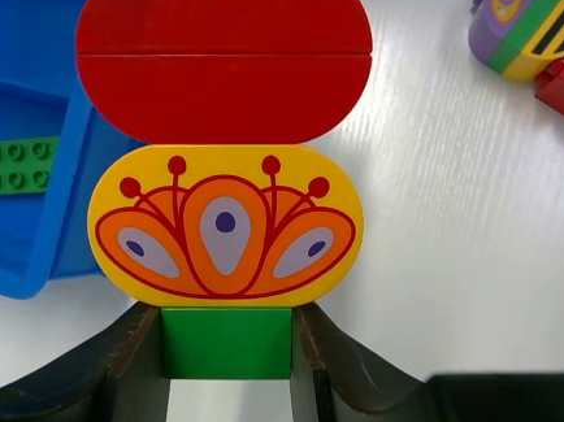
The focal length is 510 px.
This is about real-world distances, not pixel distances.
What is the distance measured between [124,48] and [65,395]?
0.231 feet

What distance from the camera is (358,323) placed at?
10.45 inches

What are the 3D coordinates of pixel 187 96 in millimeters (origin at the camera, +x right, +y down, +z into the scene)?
(-20, -24, 109)

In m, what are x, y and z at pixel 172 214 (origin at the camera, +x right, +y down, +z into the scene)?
(-0.025, 0.001, 0.114)

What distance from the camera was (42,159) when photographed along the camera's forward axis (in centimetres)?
28.5

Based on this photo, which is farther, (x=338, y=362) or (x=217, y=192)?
(x=217, y=192)

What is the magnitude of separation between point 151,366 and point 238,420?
180mm

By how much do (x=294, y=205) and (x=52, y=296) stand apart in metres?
0.228

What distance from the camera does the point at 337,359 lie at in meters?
0.091

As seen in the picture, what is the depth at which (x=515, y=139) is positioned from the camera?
26.2 cm

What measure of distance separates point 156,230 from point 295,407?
0.166 feet

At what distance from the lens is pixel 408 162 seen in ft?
0.880

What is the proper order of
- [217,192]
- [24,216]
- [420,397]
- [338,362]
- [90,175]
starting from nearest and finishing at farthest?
1. [420,397]
2. [338,362]
3. [217,192]
4. [90,175]
5. [24,216]

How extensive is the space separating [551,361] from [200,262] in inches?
8.36

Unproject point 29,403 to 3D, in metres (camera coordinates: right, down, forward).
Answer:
(-0.035, 0.026, 0.066)

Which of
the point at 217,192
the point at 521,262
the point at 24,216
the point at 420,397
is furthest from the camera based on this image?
the point at 24,216

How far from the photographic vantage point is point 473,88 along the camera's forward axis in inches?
10.49

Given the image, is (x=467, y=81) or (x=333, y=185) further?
(x=467, y=81)

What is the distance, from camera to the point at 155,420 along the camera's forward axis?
11.3 centimetres

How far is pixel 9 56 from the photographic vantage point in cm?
30.1

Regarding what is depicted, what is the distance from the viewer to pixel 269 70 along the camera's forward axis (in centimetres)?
10.9

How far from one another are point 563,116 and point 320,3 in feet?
0.659

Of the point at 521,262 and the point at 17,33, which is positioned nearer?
the point at 521,262
